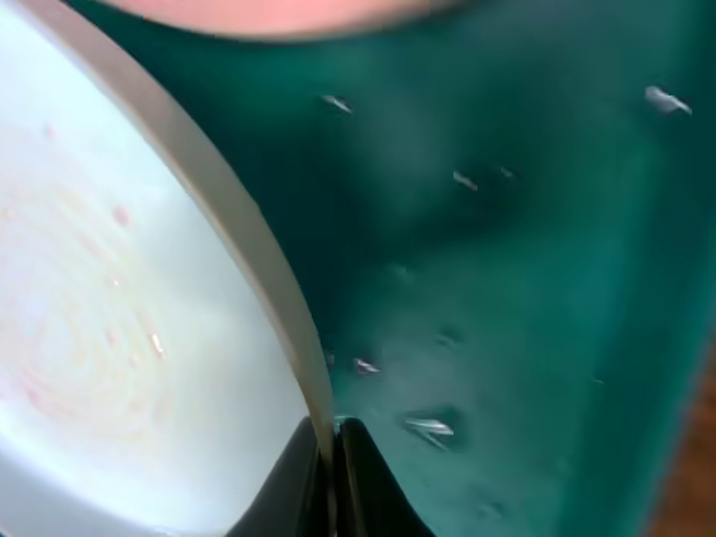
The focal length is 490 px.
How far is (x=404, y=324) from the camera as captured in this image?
13.2 cm

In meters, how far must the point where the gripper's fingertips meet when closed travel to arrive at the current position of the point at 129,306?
0.053

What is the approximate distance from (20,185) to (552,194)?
0.118 meters

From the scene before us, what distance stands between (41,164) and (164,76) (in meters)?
0.040

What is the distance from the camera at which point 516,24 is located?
0.102 metres

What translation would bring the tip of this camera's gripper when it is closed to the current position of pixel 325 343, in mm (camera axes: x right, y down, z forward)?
(-4, -13, 44)

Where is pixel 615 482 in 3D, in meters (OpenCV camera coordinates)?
(0.069, 0.058, 0.134)

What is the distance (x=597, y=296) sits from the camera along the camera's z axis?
11.8cm

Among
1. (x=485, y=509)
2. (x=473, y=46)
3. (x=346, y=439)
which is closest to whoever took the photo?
(x=346, y=439)

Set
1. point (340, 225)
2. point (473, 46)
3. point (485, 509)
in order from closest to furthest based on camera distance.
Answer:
point (473, 46) < point (340, 225) < point (485, 509)

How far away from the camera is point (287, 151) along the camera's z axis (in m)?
0.121

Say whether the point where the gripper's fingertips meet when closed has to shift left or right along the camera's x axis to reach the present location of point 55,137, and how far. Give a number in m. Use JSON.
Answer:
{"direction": "left", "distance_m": 0.054}

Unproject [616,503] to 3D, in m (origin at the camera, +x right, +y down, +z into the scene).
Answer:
(0.071, 0.065, 0.137)

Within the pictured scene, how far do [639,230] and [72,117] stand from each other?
0.121 meters

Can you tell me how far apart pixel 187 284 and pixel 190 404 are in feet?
0.106

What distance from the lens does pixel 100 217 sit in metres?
0.097

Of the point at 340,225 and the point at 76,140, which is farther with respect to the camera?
the point at 340,225

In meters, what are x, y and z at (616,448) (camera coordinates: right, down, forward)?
(0.067, 0.047, 0.129)

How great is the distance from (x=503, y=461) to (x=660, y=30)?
0.112 meters

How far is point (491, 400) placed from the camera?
5.30 inches

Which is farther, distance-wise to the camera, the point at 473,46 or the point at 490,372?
the point at 490,372

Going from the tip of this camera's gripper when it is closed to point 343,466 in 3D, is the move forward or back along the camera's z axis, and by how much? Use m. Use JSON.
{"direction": "back", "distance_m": 0.022}

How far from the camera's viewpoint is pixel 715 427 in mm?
127

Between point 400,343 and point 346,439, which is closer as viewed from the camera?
point 346,439

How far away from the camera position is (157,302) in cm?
10.2

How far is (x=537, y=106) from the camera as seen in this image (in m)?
0.107

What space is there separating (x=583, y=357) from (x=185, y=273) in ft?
0.322
